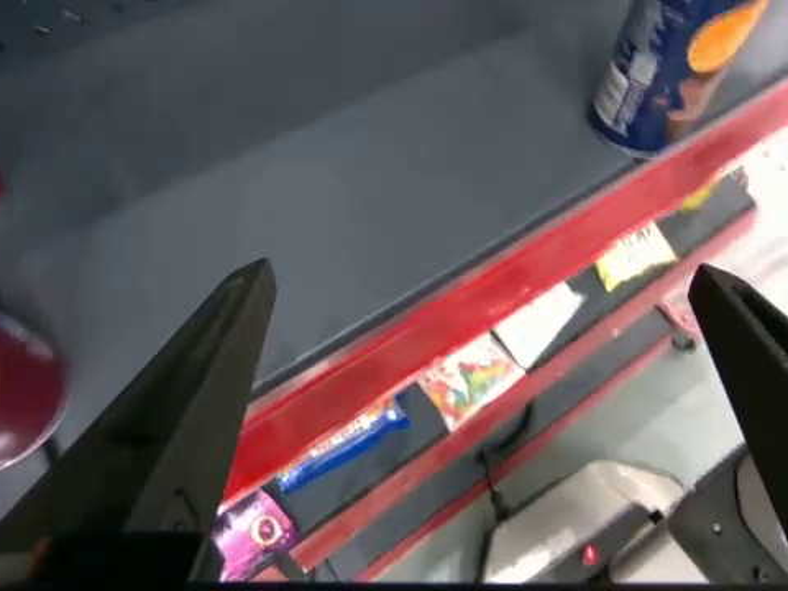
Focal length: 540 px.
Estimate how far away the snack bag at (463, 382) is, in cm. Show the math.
True size ≈ 11.5 cm
Opposite edges: (435, 403), (505, 352)
Size in the image = √((505 - 435)² + (403 - 352)²) = 87 px
Distance = focal length · true size / size in the image = 540 · 11.5 / 87 = 71.4 cm
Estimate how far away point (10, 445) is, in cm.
22.7
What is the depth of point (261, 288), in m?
0.122
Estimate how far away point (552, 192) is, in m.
0.324
